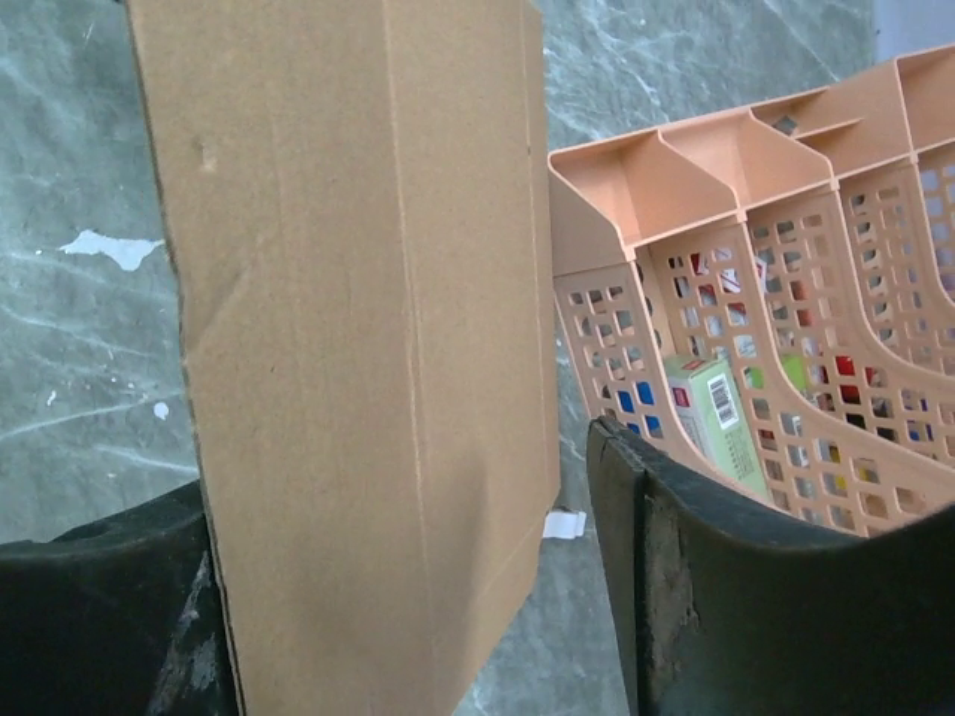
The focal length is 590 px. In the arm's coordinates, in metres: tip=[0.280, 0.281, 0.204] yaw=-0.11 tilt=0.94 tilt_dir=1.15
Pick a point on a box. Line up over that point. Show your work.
Box: at (705, 394)
Spot straight below the gripper: (349, 382)
Gap right in the image ≈ 0.201 m
Gap up in the image ≈ -0.008 m
Image right, in the arm's axes = (cos(yaw), sin(yaw)) = (cos(-0.11), sin(-0.11)) = (0.994, -0.110)
Image up, in the arm's axes = (-sin(yaw), cos(yaw)) = (0.110, 0.994)
Move = gap right × image right + gap up × image up = 0.201 × (0.994, -0.110) + (-0.008) × (0.110, 0.994) = (0.199, -0.030) m
New position = tip + move = (0.280, 0.281) + (0.199, -0.030) = (0.479, 0.251) m
Distance to move = √(0.199² + (-0.030)²) = 0.201 m
Lined up already (within 0.02 m)? 0.201 ≥ 0.02, so no
